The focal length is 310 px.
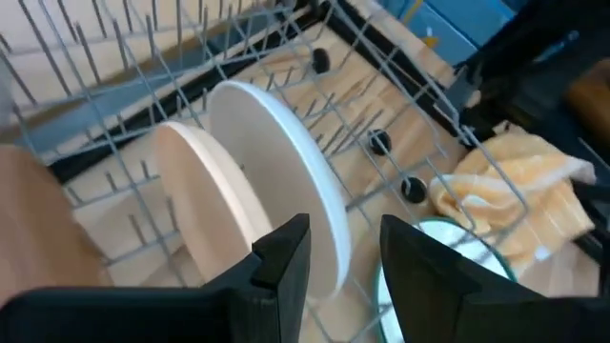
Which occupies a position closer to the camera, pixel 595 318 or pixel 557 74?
pixel 595 318

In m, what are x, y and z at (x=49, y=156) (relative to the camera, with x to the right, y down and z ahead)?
(-0.286, -0.020, 0.338)

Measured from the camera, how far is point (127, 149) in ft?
1.223

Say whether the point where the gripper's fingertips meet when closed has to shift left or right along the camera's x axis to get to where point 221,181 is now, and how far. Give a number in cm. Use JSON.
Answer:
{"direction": "left", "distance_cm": 5.7}

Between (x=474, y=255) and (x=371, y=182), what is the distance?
184 mm

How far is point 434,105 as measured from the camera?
59.5 centimetres

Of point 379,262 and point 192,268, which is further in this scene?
point 379,262

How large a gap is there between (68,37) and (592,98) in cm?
145.4

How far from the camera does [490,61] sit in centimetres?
68.1

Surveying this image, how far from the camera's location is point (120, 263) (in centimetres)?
32.4

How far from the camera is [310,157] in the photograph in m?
0.177

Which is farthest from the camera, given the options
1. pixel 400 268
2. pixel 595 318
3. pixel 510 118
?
pixel 510 118

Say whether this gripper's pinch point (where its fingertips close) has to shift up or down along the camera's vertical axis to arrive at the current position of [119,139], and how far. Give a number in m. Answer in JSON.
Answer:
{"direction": "up", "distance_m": 0.061}

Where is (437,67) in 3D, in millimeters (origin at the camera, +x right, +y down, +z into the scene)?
(291, -240, 684)

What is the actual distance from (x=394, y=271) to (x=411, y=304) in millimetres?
12

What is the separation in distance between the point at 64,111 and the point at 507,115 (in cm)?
64.4

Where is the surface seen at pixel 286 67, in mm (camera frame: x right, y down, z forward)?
(-35, -182, 521)

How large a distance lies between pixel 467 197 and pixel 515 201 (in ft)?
0.274

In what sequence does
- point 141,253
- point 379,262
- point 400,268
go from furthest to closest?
point 379,262 → point 141,253 → point 400,268

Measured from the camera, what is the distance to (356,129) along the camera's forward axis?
514 mm

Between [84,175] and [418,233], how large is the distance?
0.383m

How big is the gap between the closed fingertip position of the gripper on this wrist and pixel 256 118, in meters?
0.112

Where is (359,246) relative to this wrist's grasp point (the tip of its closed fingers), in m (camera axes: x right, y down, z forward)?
(0.063, 0.081, 0.319)

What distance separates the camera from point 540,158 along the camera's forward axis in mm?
488

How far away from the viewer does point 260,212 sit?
0.558 feet

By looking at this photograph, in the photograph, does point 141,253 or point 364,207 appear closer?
point 141,253

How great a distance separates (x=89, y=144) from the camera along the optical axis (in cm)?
35.2
